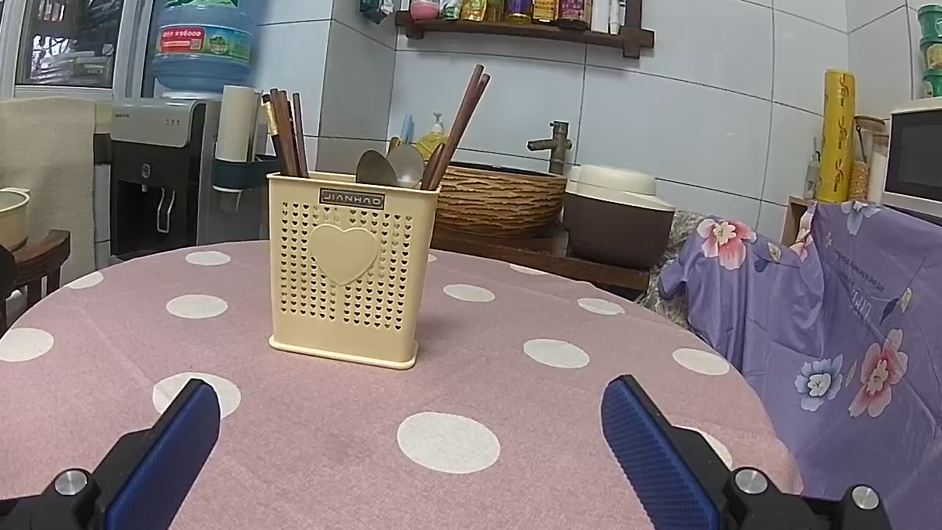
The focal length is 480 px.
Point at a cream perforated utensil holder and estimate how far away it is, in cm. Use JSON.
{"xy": [348, 249], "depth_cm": 38.3}
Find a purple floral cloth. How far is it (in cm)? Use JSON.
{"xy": [809, 329], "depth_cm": 72.0}
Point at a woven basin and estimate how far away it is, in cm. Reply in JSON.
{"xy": [481, 200], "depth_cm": 99.0}
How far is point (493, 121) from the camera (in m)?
1.371
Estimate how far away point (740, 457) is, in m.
0.274
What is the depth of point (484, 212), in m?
1.000
